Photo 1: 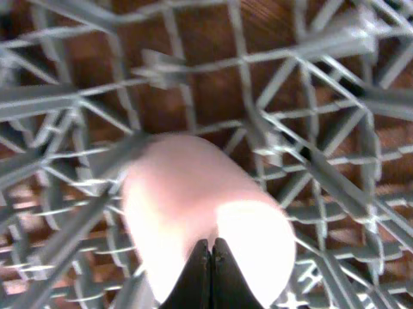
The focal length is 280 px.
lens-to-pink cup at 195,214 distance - 10.6 cm
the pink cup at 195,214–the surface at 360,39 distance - 12.0 cm
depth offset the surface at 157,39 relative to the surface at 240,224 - 7.7 cm
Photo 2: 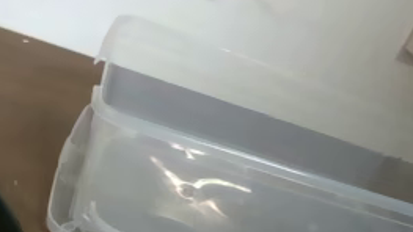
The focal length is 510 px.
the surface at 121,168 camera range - 31.3 cm
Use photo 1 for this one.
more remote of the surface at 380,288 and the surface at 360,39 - the surface at 380,288
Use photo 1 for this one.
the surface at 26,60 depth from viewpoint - 19.2 cm
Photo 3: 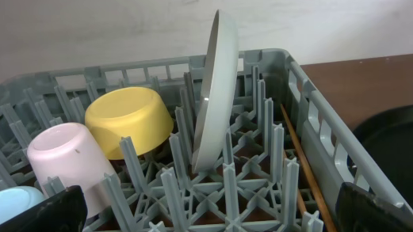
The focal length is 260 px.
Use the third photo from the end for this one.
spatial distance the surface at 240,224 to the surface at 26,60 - 18.4 cm
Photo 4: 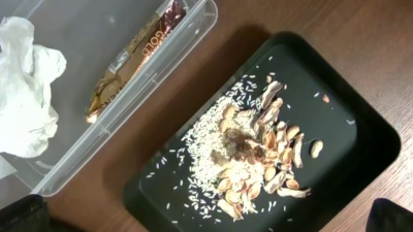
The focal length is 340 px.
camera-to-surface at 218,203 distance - 41.5 cm
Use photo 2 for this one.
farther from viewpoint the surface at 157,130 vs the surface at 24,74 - the surface at 24,74
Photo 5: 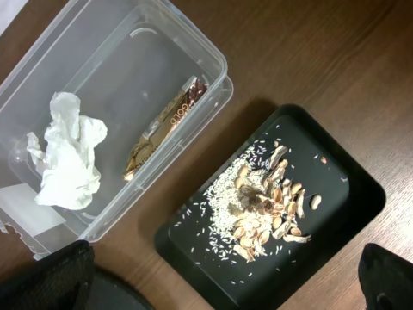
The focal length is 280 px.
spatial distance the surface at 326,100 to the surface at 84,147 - 34.3 cm
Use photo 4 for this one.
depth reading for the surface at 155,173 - 41.7 cm
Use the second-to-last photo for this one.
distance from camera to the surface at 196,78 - 40.4 cm
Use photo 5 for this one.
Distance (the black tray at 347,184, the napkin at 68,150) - 37.5 cm
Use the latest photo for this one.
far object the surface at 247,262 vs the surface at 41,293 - the surface at 247,262
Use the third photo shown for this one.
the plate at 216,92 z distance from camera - 21.1 cm
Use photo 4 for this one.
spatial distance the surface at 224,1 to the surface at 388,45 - 19.9 cm
